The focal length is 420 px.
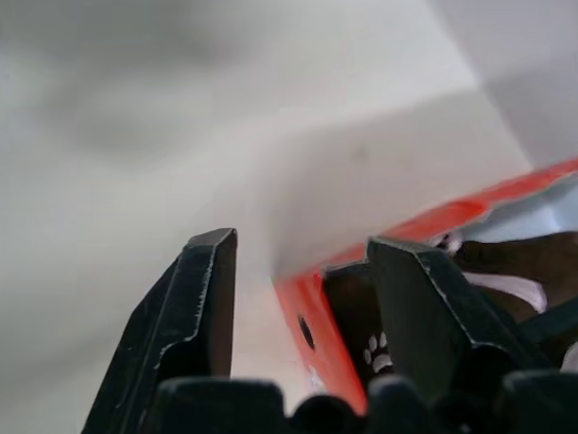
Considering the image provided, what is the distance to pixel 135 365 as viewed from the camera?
60 millimetres

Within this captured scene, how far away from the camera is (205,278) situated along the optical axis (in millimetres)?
72

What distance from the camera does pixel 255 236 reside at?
0.221 meters

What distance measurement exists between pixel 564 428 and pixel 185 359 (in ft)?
0.171

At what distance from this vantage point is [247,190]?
0.225m

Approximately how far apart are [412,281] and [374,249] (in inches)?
0.95

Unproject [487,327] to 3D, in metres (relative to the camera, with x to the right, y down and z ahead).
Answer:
(0.031, 0.017, 0.066)

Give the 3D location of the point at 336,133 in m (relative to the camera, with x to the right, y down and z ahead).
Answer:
(0.028, -0.049, 0.249)

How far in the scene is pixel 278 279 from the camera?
0.219 meters

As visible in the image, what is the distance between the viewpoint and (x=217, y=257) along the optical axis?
7.9cm

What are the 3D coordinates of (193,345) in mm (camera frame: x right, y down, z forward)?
(-14, 19, 62)

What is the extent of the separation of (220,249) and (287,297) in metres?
0.134

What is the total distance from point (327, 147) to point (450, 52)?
0.387 ft

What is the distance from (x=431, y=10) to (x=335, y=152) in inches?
5.07

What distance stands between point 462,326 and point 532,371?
0.038 feet

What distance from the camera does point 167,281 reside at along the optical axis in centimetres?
7.4

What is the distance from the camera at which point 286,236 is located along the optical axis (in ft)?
0.739

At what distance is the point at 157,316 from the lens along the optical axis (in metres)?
0.067
